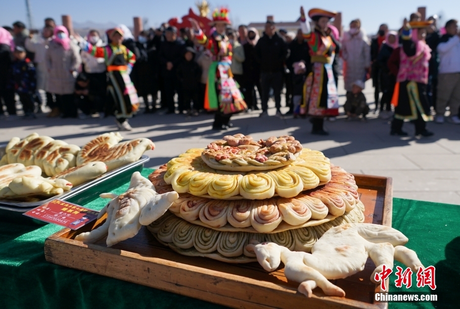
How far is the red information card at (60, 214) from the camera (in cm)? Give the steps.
Edge pixels: (23, 214), (98, 211)
Actual span ≈ 29.9 cm
Apparent span = √((98 - 23)² + (214 - 211)²) = 75 px
Focal length ≈ 370 px
Distance = focal length · actual span / apparent span = 370 · 29.9 / 75 = 147.5 cm
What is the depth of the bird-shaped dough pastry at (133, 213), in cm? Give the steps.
Edge pixels: (76, 240), (152, 183)
Actual span ≈ 32.3 cm
Apparent span = √((152 - 76)² + (240 - 183)²) = 95 px
Distance = focal length · actual span / apparent span = 370 · 32.3 / 95 = 125.8 cm
